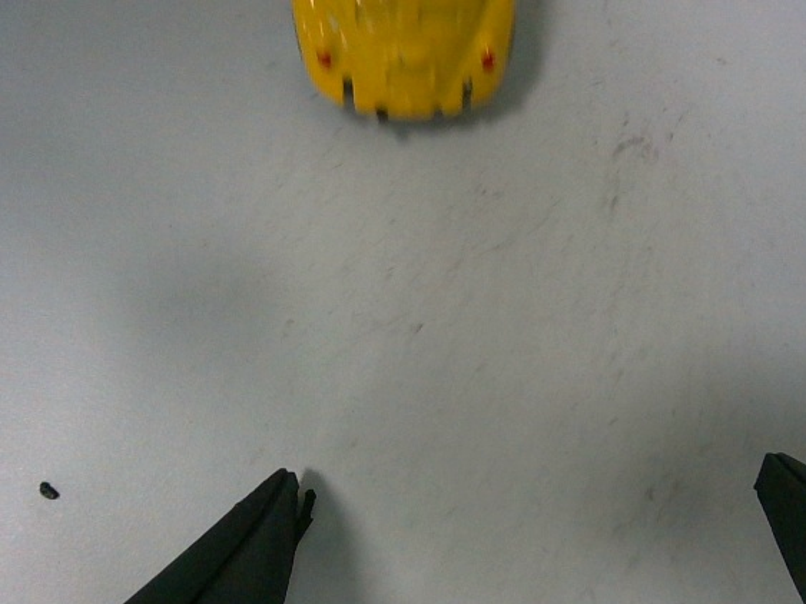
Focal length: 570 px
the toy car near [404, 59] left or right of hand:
left
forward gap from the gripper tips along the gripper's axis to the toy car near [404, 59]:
4.7 centimeters
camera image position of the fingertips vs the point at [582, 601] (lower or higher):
higher
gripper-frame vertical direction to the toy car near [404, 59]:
up
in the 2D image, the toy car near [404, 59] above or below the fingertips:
above
